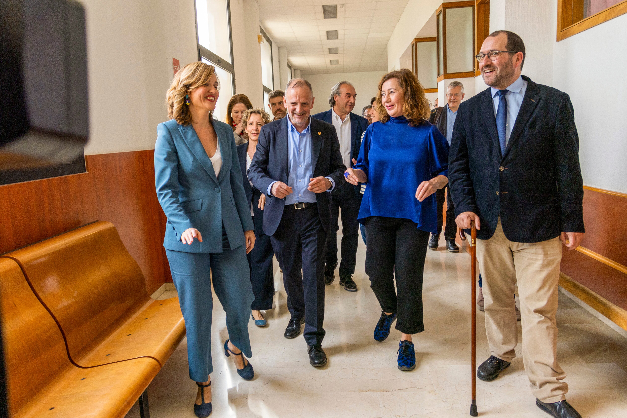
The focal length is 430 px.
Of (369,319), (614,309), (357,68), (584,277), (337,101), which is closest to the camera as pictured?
(614,309)

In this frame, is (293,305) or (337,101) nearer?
(293,305)

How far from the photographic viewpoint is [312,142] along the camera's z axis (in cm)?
254

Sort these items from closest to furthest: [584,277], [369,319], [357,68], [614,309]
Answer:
[614,309] → [584,277] → [369,319] → [357,68]

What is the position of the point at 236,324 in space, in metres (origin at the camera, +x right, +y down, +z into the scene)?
(-0.40, 0.60, 2.23)

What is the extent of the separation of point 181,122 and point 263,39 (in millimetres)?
10086

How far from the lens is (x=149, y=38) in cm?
358

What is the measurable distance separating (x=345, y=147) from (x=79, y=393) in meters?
2.86

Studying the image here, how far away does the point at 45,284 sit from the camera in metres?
1.82

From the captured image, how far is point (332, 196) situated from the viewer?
3703mm

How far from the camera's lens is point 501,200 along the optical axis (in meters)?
2.01

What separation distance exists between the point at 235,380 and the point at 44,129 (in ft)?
7.63

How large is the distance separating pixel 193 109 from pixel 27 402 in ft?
4.40

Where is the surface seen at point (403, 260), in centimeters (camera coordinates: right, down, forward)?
(50, 29, 239)

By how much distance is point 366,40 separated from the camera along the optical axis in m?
13.0

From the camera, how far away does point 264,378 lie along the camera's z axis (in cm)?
239

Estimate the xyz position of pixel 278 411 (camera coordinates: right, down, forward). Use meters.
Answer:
(-0.17, 0.98, 2.08)

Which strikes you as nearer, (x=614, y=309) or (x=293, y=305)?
(x=614, y=309)

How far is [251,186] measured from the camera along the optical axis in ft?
10.1

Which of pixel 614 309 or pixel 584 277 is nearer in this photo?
pixel 614 309

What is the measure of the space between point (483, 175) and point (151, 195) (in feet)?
8.77

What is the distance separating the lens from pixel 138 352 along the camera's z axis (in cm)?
195

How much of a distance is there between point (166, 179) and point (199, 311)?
0.65 metres
